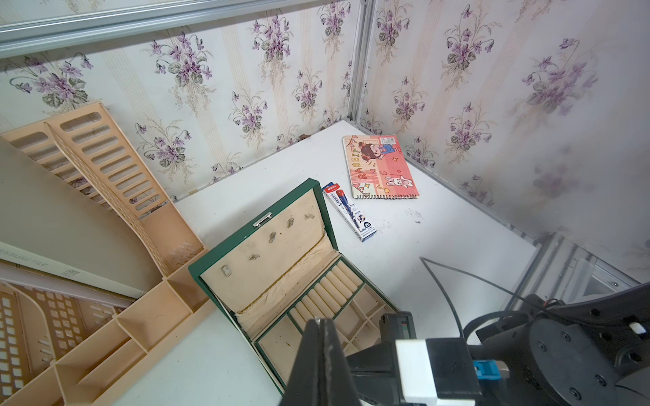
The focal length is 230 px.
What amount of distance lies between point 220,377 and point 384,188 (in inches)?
21.88

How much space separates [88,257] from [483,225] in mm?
819

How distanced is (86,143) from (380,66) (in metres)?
0.815

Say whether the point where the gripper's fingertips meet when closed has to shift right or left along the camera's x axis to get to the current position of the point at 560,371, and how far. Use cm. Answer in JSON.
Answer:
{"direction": "right", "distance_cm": 17.6}

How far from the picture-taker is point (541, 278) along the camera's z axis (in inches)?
20.43

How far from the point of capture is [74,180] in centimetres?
44.6

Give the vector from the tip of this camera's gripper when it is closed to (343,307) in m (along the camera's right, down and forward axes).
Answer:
(0.042, 0.135, 0.326)

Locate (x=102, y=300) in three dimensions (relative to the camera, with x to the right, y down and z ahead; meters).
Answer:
(-0.325, 0.140, 0.340)

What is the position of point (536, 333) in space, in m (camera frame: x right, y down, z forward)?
(0.174, 0.101, 0.183)

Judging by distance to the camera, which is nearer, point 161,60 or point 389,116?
point 161,60

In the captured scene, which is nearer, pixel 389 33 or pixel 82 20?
pixel 82 20

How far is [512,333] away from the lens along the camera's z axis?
0.649 ft

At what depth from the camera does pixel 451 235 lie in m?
0.587

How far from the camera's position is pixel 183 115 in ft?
1.866

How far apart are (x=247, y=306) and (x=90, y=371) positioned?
26.5 cm

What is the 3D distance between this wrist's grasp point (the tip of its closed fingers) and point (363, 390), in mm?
155

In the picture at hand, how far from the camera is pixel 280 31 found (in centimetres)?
60.7

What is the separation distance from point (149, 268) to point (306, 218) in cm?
33.6

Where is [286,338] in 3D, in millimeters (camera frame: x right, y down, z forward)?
(-59, 228, 400)

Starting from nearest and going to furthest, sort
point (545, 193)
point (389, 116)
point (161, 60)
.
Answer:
point (161, 60) < point (545, 193) < point (389, 116)

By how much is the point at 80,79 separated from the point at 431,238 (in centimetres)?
80.4

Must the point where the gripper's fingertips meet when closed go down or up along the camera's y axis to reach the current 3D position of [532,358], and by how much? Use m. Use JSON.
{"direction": "down", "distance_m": 0.061}

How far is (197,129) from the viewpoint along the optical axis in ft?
1.989

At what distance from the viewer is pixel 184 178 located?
0.649 metres

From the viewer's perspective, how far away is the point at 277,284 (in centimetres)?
41.6

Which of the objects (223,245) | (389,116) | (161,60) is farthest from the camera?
(389,116)

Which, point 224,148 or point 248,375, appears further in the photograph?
point 224,148
